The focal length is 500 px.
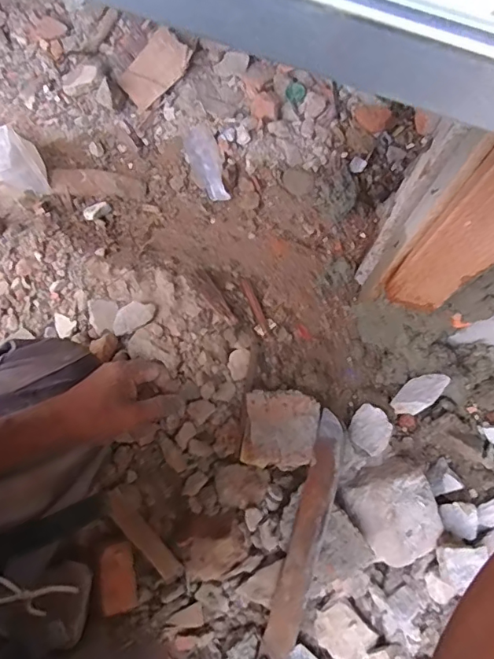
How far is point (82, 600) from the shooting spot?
0.560 metres

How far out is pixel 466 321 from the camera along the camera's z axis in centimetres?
55.5

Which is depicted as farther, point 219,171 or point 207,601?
point 219,171

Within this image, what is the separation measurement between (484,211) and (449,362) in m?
0.310

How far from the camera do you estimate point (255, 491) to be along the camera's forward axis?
60.7cm

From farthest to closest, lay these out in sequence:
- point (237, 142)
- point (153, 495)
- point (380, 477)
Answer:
point (237, 142), point (153, 495), point (380, 477)

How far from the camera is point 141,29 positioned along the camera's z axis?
73.7 centimetres

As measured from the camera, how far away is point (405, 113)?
72.7 centimetres

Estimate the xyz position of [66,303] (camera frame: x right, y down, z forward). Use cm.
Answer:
(-24.4, -3.5, 67.8)

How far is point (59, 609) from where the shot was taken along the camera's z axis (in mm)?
542

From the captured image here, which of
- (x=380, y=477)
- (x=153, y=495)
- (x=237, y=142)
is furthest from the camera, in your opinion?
(x=237, y=142)

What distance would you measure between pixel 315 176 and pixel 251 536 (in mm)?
494

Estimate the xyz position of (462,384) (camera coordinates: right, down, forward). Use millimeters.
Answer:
(262, 67, 611)

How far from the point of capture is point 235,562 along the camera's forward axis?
59.4 cm

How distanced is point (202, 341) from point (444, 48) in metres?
0.524

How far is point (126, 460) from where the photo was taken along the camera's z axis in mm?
623

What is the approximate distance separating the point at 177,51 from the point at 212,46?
0.214ft

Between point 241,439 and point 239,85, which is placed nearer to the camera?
point 241,439

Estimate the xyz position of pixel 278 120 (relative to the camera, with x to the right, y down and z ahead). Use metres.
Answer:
(0.045, -0.301, 0.724)

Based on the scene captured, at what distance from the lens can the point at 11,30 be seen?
77.2cm

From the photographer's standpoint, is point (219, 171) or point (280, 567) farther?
point (219, 171)

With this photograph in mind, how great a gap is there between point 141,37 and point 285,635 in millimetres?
809

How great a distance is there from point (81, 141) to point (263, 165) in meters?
0.278
